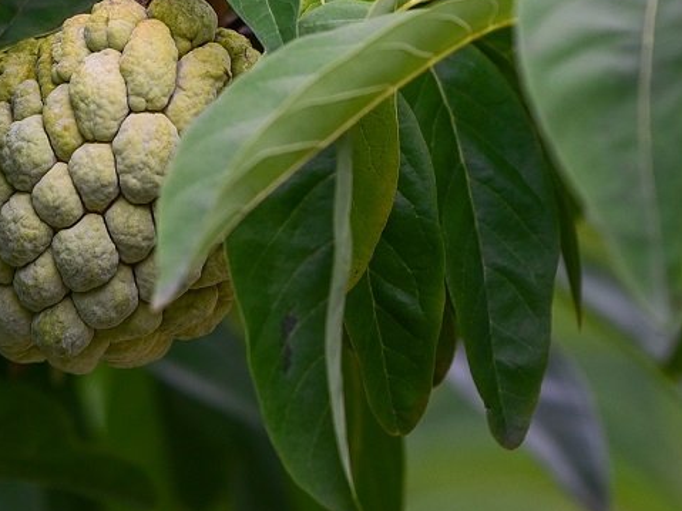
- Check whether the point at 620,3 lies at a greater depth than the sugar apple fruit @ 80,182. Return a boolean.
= false
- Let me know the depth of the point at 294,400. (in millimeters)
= 406
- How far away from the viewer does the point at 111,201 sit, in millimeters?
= 426
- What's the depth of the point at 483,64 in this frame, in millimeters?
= 472
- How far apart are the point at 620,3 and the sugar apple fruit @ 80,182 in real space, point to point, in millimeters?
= 123
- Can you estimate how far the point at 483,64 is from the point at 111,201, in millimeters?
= 100
